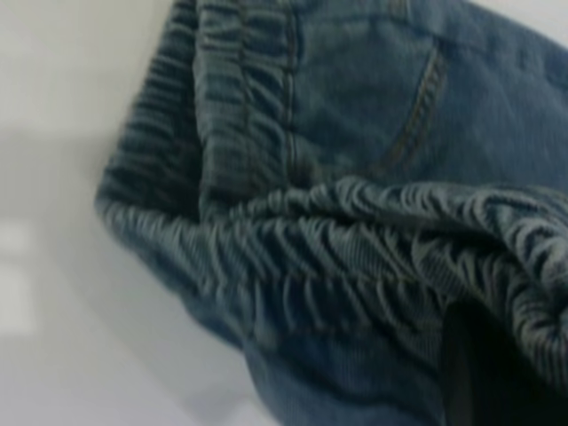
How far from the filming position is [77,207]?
0.618 feet

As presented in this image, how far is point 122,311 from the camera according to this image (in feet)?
0.631

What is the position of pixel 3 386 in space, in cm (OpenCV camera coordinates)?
(-9.0, 5.2, 17.2)

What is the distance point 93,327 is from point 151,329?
2.0 cm

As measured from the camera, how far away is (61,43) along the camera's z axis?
0.191 metres

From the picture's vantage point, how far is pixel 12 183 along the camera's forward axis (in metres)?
0.179

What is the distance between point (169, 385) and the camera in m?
0.197

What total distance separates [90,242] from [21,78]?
5.9 cm

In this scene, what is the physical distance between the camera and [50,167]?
18.5 cm

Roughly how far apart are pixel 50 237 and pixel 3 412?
56mm

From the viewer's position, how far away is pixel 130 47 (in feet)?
0.666

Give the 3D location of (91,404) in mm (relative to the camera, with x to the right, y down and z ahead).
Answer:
(-66, 62, 184)

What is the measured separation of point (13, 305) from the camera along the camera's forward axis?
6.92 inches
